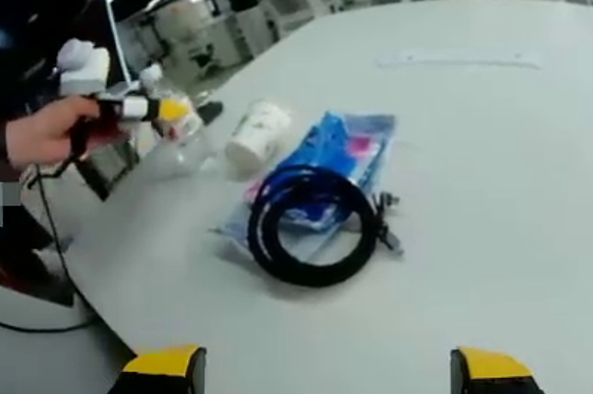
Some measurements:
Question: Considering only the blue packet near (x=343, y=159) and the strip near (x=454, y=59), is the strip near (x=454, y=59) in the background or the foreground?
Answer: the background

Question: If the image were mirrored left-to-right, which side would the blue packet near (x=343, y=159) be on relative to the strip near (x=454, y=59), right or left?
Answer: right

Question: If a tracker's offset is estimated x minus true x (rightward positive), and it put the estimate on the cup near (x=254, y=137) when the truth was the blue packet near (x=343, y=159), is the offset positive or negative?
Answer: negative

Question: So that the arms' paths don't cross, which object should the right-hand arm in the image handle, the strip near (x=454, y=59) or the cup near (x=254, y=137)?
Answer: the strip

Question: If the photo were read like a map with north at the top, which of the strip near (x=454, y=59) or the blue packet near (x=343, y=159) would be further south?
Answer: the blue packet

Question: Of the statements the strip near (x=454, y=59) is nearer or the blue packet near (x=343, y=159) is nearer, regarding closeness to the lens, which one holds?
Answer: the blue packet is nearer

